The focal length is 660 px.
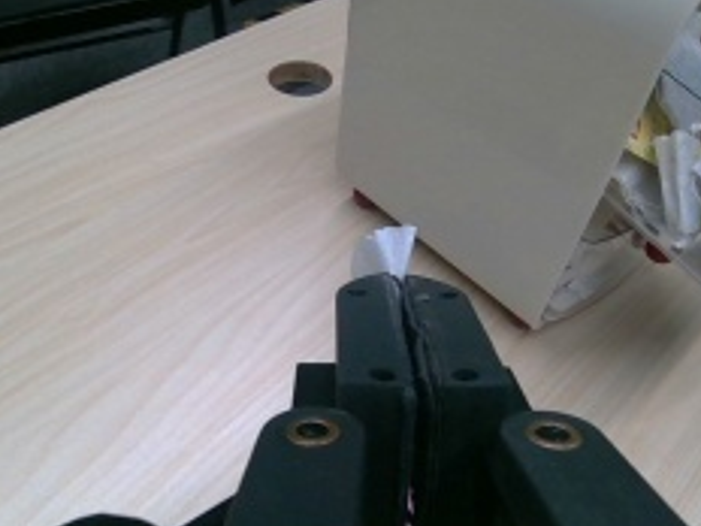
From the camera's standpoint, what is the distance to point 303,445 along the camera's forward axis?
7.0 centimetres

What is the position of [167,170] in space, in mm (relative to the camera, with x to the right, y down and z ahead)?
(-119, -60, 430)

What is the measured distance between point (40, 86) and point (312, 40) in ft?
4.118

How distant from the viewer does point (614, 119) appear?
0.824 ft

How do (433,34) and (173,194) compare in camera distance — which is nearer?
(433,34)

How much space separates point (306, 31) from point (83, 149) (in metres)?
0.225

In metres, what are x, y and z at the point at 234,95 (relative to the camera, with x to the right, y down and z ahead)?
(-0.087, -0.125, 0.496)

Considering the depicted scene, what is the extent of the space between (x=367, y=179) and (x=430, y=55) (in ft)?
0.318

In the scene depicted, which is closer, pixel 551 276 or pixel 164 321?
pixel 551 276

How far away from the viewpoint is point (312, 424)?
0.246ft

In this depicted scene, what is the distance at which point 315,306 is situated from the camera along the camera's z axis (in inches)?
14.21

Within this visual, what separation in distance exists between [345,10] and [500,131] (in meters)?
0.352

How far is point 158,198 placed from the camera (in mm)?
411

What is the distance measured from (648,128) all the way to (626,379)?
0.141 metres

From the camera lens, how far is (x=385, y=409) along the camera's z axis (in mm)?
83

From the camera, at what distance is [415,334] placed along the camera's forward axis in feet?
0.338

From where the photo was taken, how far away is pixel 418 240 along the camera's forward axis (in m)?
0.401

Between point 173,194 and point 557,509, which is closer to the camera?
point 557,509

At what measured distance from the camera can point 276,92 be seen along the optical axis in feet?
1.645

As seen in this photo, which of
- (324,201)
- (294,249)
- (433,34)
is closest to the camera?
(433,34)

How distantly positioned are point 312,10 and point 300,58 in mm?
85

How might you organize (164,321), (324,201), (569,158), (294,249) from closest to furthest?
(569,158) → (164,321) → (294,249) → (324,201)

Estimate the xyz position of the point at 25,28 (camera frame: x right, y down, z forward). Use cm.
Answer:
(-50.1, -36.1, 102.1)
